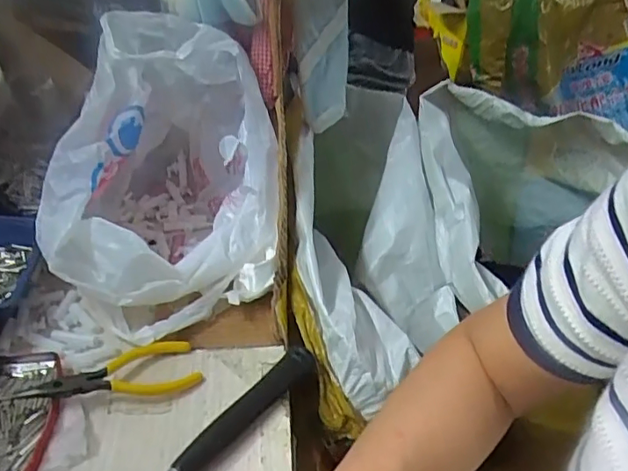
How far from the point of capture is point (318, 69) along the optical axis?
1.758 ft

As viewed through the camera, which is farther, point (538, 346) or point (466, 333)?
point (466, 333)

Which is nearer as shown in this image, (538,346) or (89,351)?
(538,346)

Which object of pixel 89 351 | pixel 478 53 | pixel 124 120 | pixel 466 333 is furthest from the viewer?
pixel 478 53

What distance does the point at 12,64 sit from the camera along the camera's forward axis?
0.579 m

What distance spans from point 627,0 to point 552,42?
1.011 ft

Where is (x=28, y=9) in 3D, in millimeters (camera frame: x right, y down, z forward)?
(-296, -235, 570)

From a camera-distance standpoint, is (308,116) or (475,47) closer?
(308,116)

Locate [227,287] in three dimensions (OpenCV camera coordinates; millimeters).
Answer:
(-73, 44, 464)

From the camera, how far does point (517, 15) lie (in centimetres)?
145.6

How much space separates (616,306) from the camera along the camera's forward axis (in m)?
0.257

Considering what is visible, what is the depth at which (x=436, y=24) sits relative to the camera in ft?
6.778

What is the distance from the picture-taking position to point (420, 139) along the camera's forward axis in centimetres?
63.3

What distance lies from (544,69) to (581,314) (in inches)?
59.56

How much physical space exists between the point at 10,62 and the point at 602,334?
600mm

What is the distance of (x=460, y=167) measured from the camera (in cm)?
60.8

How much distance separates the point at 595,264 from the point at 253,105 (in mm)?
332

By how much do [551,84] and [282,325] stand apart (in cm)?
148.0

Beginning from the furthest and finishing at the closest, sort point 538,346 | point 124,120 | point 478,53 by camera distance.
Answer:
point 478,53
point 124,120
point 538,346

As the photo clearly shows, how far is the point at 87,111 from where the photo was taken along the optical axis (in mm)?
491

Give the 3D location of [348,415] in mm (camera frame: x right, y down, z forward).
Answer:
(27, 141, 430)

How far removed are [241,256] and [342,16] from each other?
245mm

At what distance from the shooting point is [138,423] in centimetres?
38.2
